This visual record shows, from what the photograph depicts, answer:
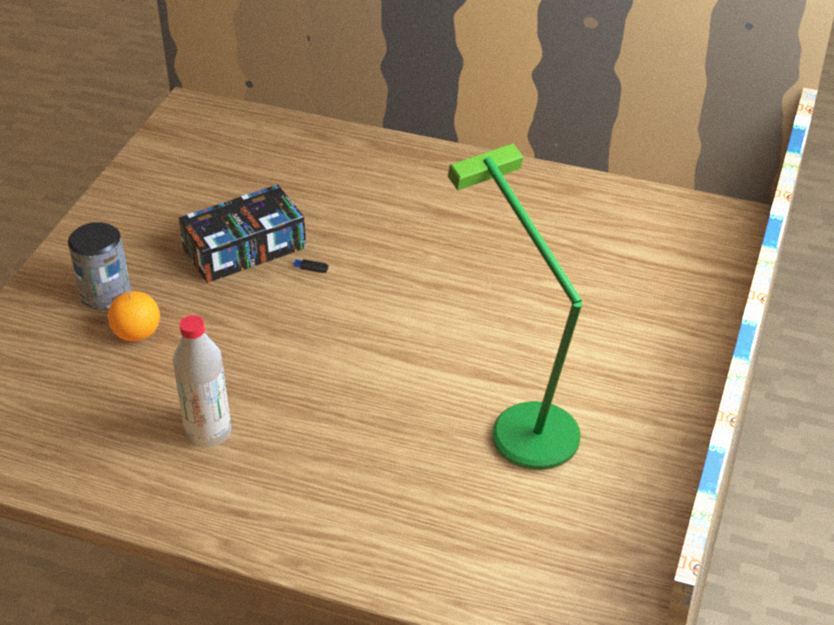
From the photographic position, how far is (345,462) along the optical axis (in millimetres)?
1813

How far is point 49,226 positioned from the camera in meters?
3.21

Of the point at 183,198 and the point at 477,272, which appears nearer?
the point at 477,272

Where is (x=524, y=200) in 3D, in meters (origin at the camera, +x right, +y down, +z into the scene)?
(0.170, -0.177, 2.216)

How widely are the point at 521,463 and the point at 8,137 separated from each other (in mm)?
2121

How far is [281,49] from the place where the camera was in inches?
91.72

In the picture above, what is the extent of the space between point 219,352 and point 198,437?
13.0cm

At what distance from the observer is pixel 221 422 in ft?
5.96

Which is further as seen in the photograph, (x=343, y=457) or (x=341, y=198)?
(x=341, y=198)

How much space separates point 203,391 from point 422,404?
30.4cm

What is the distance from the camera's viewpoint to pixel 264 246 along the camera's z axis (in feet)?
6.84

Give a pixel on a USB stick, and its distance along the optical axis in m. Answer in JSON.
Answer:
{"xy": [311, 266], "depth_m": 2.086}

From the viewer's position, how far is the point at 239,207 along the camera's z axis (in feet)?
6.91

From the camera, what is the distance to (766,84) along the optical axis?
6.791ft

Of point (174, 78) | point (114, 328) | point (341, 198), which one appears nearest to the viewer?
point (114, 328)

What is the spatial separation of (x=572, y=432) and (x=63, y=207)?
1.80 m

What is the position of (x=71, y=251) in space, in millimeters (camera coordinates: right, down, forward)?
(-486, -86, 1969)

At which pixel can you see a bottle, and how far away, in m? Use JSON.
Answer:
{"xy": [201, 385], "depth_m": 1.756}

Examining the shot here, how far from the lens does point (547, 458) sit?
179.1 centimetres
